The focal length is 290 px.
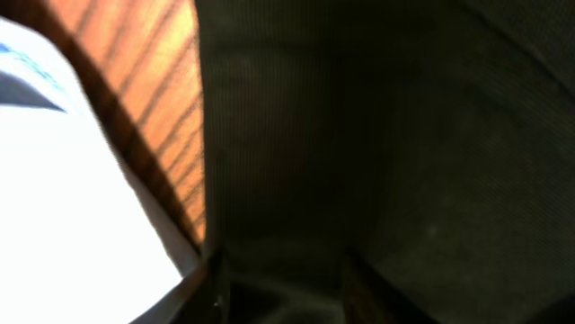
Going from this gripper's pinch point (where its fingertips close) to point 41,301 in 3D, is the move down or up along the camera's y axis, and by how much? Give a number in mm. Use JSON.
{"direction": "down", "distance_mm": 31}

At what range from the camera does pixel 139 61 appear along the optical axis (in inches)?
3.05

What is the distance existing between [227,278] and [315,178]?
4.4cm

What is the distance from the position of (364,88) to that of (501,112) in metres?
0.035

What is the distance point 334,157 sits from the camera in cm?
8.3

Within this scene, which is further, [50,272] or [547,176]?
[50,272]

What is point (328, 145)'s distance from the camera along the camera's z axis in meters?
0.082

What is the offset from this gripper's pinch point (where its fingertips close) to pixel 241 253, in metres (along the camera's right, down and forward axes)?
(-0.015, -0.002, 0.008)

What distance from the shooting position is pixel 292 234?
0.319 feet

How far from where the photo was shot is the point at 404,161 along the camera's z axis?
0.270ft

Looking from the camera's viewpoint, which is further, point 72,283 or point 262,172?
point 72,283

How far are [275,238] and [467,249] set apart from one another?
0.063 m

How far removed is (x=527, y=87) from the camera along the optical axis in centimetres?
6.9

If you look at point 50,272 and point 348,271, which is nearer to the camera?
point 348,271

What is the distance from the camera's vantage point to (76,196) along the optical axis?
0.100 m

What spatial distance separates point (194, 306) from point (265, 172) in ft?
0.131

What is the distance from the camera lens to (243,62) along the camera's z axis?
74 millimetres

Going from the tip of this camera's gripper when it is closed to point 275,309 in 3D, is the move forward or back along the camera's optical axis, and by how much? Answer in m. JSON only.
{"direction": "forward", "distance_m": 0.021}

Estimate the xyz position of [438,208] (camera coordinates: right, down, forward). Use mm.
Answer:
(47, 14, 89)

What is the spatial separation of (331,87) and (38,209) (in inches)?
4.47

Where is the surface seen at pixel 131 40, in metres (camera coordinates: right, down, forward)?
(-0.040, -0.031, 0.075)

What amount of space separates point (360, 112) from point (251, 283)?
7.5cm

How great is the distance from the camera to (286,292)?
110 millimetres

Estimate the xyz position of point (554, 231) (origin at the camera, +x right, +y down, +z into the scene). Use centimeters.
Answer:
(8.1, 2.1, 8.7)

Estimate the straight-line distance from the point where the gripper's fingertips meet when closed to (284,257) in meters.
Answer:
0.007
